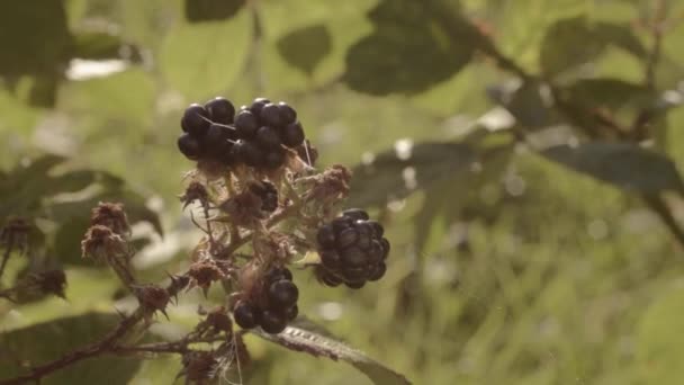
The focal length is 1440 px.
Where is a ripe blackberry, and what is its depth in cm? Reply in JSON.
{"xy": [351, 250], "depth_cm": 31.6}
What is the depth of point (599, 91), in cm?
53.0
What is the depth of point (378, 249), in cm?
32.3
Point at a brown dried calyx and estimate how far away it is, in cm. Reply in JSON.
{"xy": [102, 243], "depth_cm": 31.9}
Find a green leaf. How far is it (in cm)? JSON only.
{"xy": [420, 168], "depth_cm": 48.3}
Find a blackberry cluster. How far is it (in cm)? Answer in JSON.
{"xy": [241, 133], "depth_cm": 32.0}
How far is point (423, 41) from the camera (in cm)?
51.2
